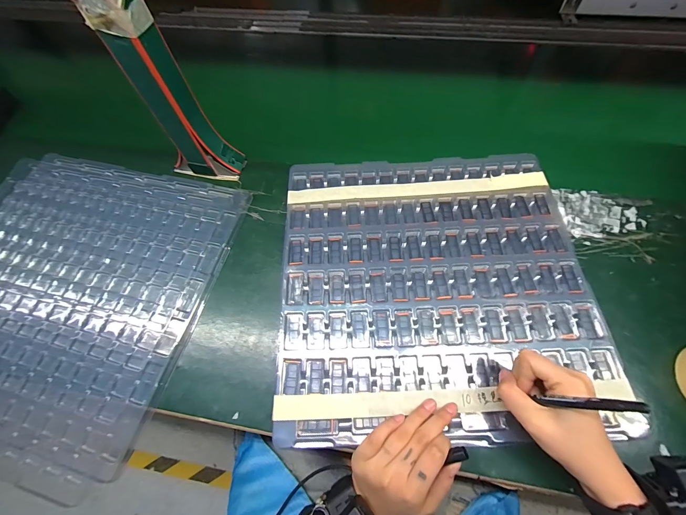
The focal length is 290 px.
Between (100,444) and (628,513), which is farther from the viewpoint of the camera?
(100,444)

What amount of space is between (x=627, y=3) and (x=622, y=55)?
0.941 feet

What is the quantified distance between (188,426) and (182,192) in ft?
3.06

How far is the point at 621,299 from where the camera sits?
14.98 inches

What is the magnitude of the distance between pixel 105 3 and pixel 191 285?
30.7 cm

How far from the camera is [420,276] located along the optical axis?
393 mm

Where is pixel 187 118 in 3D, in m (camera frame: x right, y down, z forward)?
(-0.213, -0.191, 0.403)

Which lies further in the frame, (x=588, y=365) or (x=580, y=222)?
(x=580, y=222)

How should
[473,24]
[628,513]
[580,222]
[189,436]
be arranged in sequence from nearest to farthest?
[628,513] < [580,222] < [473,24] < [189,436]

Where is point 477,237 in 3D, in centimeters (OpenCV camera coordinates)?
(18.9, -2.9, 41.4)

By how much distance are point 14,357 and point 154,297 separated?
0.19 m

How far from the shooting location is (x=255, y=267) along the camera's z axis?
42.2 cm

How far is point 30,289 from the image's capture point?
41.5 centimetres

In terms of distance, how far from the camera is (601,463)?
25.5 centimetres

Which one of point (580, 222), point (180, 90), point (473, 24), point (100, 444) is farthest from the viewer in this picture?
point (473, 24)

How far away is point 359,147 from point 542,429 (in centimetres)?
145.0

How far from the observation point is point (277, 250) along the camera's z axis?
431 millimetres

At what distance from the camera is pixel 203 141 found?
1.432 feet

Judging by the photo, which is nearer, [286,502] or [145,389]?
[145,389]

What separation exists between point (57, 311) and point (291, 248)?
32.6 cm

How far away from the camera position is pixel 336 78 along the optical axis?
1.30 metres

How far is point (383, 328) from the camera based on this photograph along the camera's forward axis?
0.37m

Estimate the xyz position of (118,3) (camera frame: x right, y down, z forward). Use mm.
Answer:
(-219, -247, 286)
